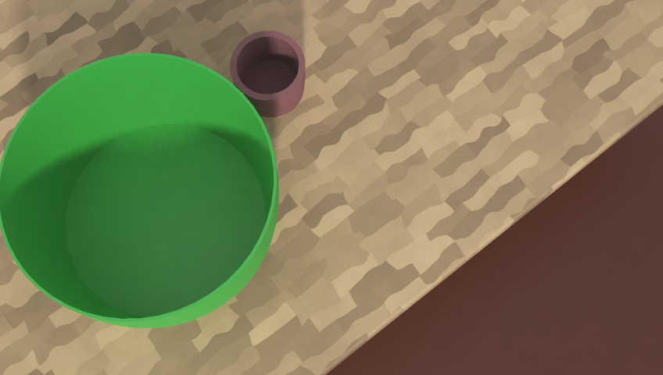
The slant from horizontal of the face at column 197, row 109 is 77 degrees.
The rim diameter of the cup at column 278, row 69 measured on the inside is 41 millimetres.
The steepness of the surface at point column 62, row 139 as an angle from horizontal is 82 degrees.
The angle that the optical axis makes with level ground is 74 degrees.
